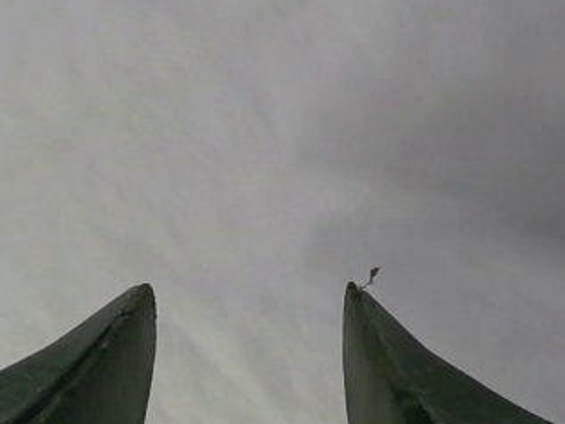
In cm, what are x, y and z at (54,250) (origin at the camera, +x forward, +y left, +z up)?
(23.3, 7.6, -1.3)

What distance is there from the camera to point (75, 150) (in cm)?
21.5

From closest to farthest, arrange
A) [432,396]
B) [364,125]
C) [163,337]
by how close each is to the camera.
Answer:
[432,396] → [364,125] → [163,337]

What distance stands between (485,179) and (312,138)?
4.6cm

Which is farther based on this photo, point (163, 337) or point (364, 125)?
point (163, 337)

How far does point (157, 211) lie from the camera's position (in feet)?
0.701

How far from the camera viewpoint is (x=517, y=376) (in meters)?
0.192

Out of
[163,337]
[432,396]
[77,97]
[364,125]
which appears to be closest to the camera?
[432,396]

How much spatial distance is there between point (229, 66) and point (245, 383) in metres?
0.102

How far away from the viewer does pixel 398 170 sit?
0.600ft

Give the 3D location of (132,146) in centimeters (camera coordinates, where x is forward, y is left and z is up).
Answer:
(20.8, 4.5, 1.9)

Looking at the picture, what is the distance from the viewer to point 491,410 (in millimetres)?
84

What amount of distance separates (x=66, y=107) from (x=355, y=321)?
12.6 cm

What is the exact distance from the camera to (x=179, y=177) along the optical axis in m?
0.207

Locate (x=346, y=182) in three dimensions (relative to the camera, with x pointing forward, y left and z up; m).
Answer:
(0.189, -0.017, 0.008)

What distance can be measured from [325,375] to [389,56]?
0.322 feet

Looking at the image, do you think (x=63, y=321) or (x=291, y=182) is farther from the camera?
(x=63, y=321)

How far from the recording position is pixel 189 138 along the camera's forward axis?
201 mm

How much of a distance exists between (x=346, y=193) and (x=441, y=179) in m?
0.026

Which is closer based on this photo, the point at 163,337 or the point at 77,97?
the point at 77,97

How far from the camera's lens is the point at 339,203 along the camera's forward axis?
0.630 feet

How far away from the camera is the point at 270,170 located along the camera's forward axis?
196 mm

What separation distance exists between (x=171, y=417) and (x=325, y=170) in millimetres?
111
